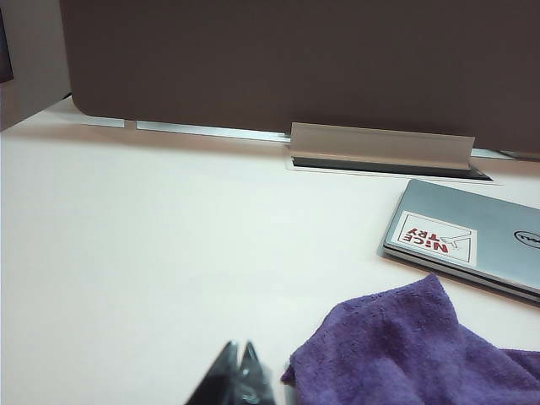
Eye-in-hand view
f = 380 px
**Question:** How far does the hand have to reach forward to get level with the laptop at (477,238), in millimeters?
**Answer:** 323 mm

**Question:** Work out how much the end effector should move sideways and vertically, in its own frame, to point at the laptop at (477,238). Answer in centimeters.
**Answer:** 24.7 cm to the right / 18.2 cm down

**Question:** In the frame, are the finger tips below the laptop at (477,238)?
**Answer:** yes

